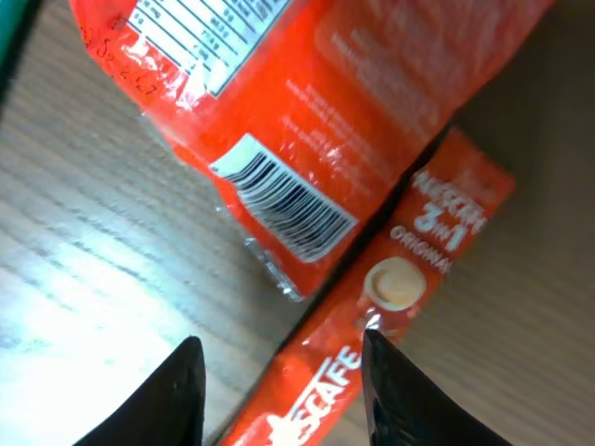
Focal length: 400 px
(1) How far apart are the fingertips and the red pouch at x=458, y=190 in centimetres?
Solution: Around 8.1 cm
